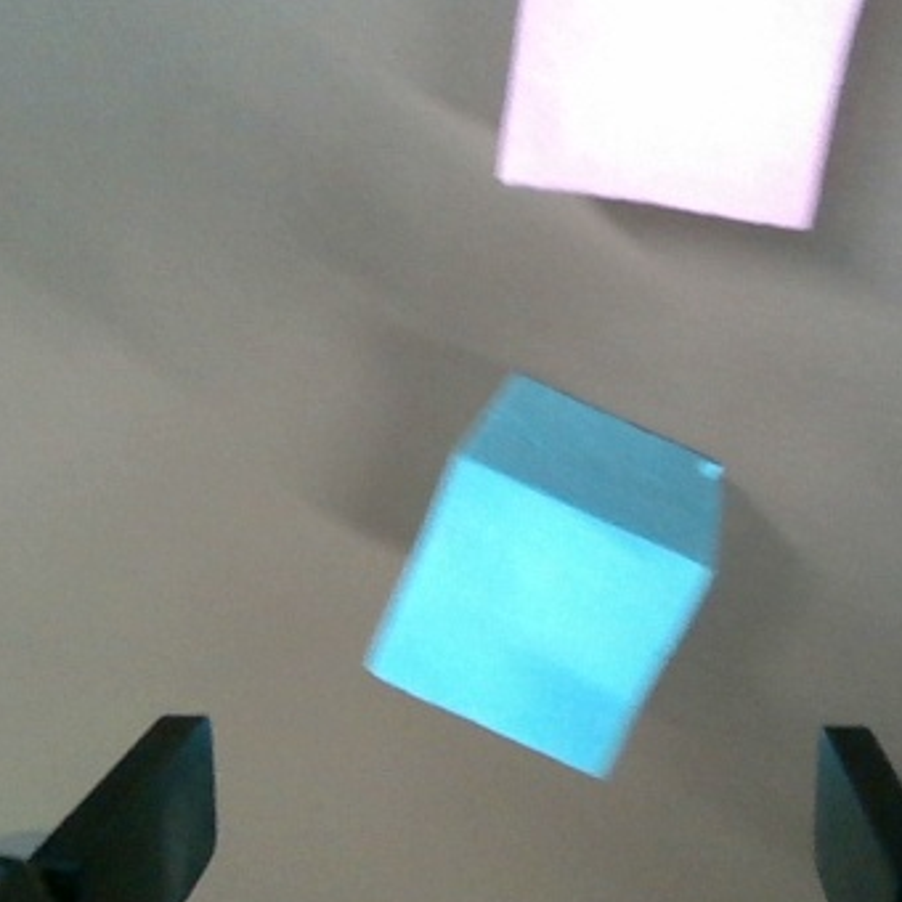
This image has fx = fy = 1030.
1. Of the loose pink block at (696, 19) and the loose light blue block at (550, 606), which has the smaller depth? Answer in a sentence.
That's the loose pink block.
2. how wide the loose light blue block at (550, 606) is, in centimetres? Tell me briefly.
About 6.0 cm, judging by the image.
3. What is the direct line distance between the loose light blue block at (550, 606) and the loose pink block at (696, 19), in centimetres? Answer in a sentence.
It comes to 12.2 cm.
